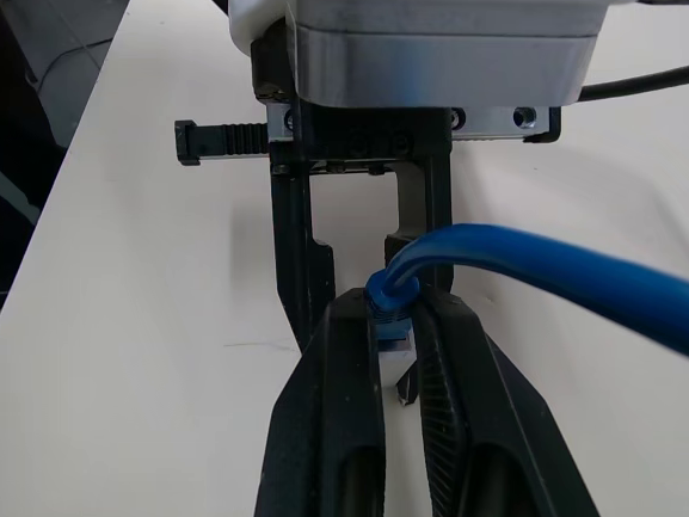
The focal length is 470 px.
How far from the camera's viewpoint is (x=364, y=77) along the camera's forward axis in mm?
70

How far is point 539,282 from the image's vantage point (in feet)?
0.186

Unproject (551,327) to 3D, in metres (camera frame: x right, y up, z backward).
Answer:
(0.072, -0.024, -0.165)

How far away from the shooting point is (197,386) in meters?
0.150

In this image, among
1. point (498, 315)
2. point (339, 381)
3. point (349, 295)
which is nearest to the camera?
point (339, 381)

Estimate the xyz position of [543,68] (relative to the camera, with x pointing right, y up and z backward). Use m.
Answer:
(0.030, 0.029, -0.071)

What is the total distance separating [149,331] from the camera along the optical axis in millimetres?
160

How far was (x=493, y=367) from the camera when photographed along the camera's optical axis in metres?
0.070

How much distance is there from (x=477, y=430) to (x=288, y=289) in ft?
0.239

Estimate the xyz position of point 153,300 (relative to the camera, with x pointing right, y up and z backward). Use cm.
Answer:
(-6.8, -1.5, -16.6)

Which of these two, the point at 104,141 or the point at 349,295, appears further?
the point at 104,141

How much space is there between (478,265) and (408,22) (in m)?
0.036

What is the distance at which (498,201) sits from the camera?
195mm

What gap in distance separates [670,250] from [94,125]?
0.249 metres

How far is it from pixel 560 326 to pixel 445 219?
7.3cm

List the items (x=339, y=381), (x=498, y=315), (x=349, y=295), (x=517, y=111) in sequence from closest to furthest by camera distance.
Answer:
(x=339, y=381) < (x=349, y=295) < (x=517, y=111) < (x=498, y=315)

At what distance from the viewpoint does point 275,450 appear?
0.201 feet

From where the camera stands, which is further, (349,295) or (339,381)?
(349,295)

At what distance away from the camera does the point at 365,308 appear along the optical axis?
0.084 meters

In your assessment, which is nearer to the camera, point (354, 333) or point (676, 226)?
point (354, 333)

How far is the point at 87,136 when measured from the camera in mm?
207

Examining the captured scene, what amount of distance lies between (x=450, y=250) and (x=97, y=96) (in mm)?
217

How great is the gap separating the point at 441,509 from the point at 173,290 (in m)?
0.127
